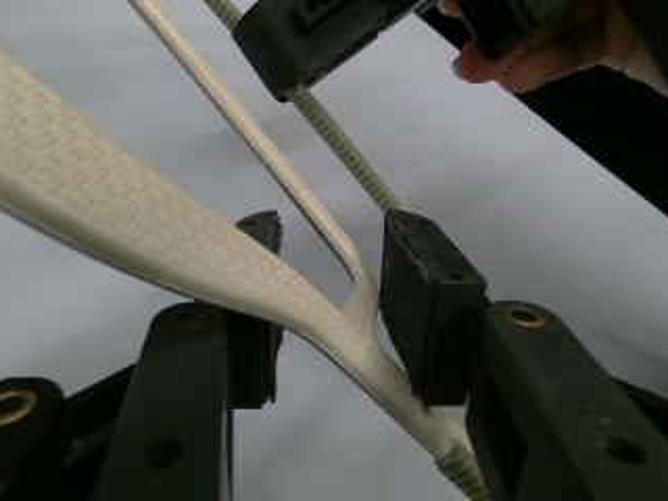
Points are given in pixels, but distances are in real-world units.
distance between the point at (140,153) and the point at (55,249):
63 mm
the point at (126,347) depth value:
143 mm
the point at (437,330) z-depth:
81 mm
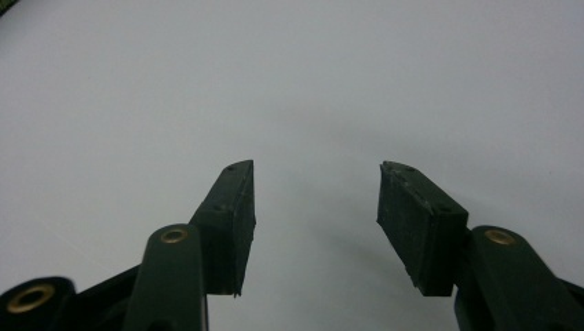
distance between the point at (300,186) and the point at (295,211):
14 mm
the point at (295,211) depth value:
154 mm
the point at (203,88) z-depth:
208 mm
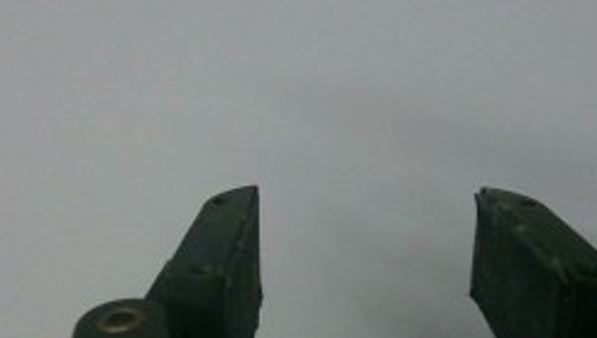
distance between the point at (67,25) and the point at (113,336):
213 mm
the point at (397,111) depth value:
174 mm
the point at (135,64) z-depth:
219 mm
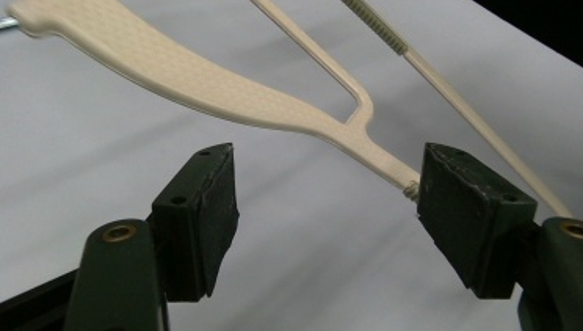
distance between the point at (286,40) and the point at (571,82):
328 mm
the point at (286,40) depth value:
278 mm
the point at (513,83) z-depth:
329 mm
